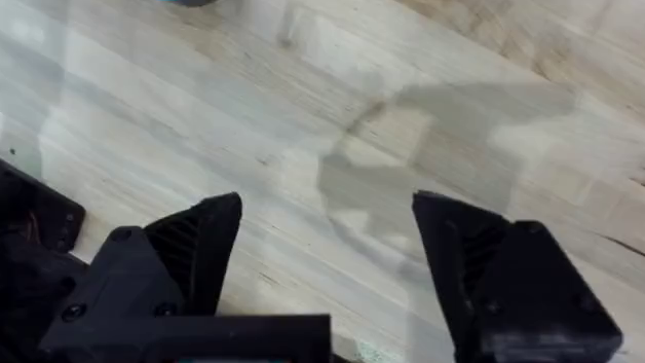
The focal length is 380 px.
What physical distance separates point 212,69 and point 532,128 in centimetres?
34.0

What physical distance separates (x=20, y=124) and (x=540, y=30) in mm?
600

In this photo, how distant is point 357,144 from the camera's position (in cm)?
40.3

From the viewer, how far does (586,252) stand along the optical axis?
1.260 ft

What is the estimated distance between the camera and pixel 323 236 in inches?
16.96

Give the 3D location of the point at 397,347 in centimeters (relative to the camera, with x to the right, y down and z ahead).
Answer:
(8.9, 19.4, 44.2)

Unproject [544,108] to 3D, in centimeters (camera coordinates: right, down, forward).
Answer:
(21.7, -7.1, 36.4)

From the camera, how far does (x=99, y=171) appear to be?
1.526 ft

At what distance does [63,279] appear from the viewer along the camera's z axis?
1.631 ft

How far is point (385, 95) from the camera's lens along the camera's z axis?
0.387m

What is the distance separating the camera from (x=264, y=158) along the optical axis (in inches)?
16.70

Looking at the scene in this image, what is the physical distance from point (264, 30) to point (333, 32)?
0.073m

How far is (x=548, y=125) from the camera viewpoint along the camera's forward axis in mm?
366

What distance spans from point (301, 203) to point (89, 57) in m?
0.299

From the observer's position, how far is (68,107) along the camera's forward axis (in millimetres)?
454

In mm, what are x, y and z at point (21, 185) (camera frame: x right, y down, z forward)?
(-372, 5, 465)

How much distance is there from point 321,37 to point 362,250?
23.5 centimetres

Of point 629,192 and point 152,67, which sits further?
point 152,67

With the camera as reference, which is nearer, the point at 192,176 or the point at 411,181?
the point at 411,181

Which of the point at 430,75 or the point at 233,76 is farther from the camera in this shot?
the point at 233,76

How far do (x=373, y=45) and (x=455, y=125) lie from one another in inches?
4.60
